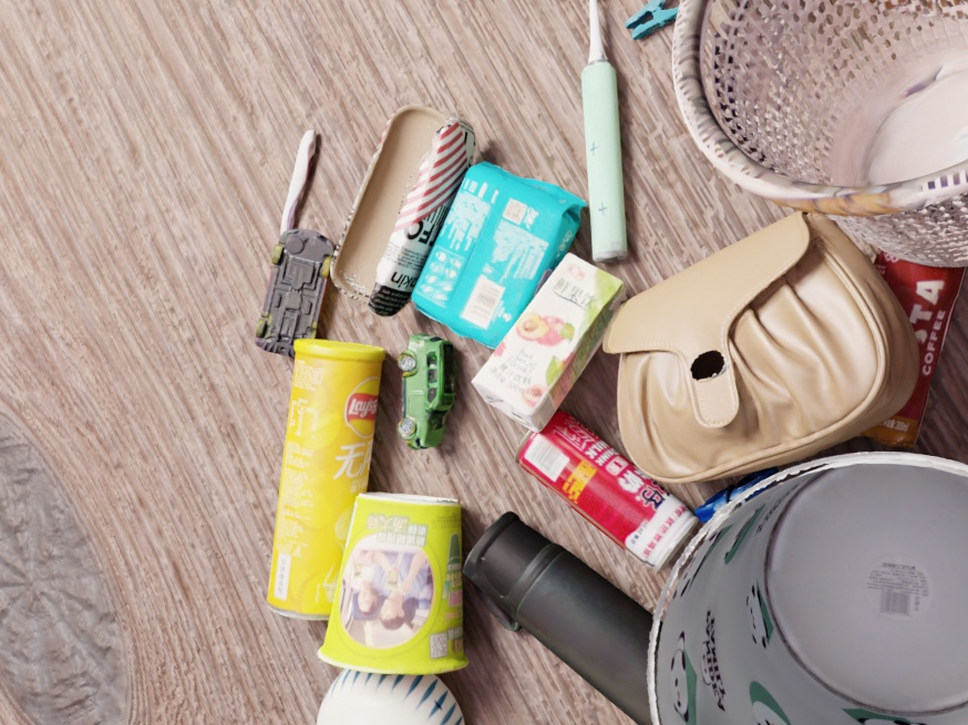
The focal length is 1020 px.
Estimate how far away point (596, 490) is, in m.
0.71
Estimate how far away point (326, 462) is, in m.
0.77
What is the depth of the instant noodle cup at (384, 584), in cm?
76.7
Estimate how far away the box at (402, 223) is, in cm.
78.5
